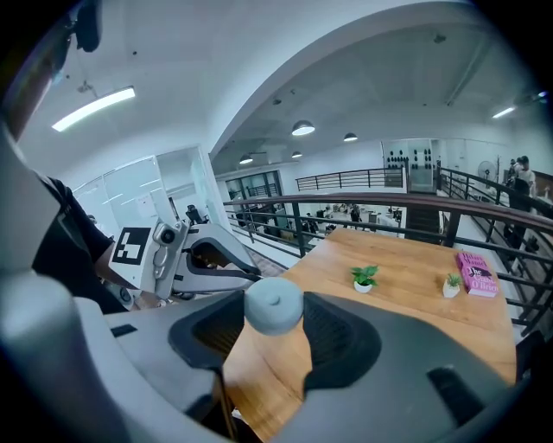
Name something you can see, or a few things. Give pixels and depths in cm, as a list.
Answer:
- tape measure (274, 304): 9.2 cm

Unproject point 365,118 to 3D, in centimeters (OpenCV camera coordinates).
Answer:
(323.0, -400.1, 341.1)

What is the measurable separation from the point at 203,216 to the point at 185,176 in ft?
5.412

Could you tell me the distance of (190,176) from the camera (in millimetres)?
4121

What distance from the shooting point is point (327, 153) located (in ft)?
17.875

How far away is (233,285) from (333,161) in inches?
265.36

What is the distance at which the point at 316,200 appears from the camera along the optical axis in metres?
1.068

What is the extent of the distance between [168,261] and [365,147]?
6.618 meters

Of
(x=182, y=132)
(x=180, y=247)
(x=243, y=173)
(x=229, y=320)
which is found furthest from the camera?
(x=243, y=173)

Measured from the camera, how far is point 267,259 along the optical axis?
212.6cm

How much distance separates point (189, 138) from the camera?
1.972 m

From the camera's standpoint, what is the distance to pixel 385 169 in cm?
437.6

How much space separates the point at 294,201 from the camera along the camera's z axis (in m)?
1.265

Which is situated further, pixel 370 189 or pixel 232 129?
pixel 370 189

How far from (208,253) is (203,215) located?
494.3 cm

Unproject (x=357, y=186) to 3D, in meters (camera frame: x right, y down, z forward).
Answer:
(3.587, -1.875, 5.228)

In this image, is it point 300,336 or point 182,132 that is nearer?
point 300,336

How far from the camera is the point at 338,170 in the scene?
5531 millimetres
